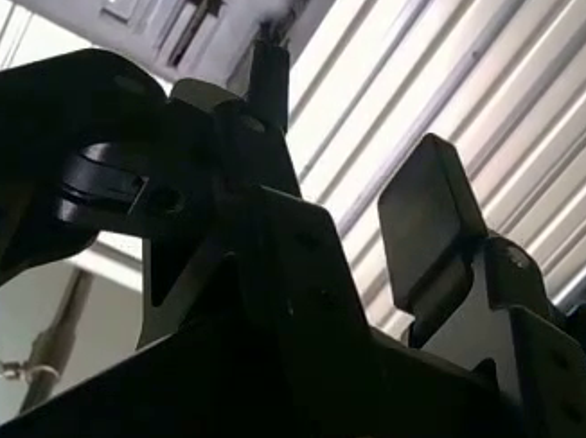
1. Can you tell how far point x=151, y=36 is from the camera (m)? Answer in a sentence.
In this image, the depth of point x=151, y=36 is roughly 0.321m.
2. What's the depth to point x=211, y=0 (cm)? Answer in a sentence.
The depth of point x=211, y=0 is 31.0cm.
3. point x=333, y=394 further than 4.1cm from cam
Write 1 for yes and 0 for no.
1
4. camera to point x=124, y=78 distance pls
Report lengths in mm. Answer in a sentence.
The estimated depth of point x=124, y=78 from the camera is 110mm.
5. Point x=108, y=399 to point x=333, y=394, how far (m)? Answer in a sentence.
The distance of point x=108, y=399 from point x=333, y=394 is about 0.021m.
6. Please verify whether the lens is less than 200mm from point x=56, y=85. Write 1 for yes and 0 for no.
1
